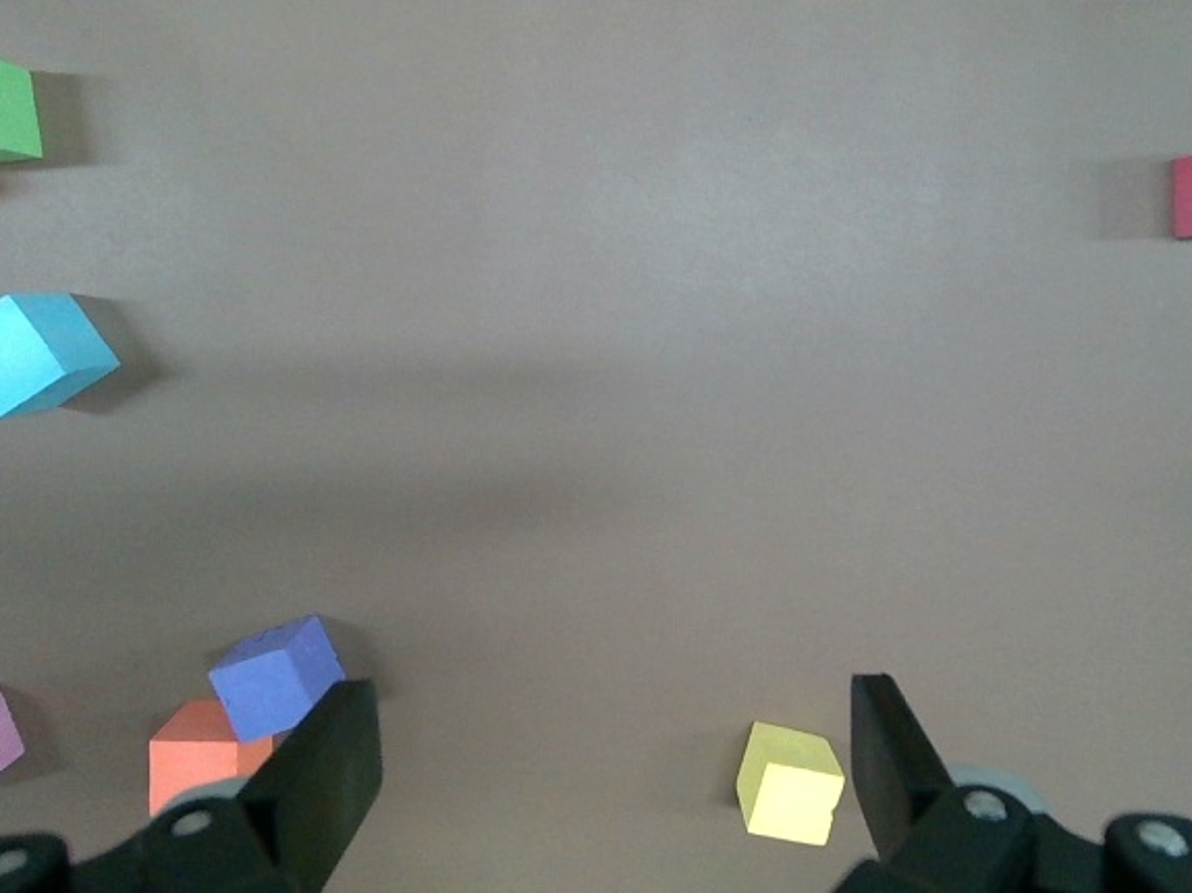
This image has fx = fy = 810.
I'd like to know the width of the yellow block seen at (x=790, y=783). Measure in inches. Digits only.
3.2
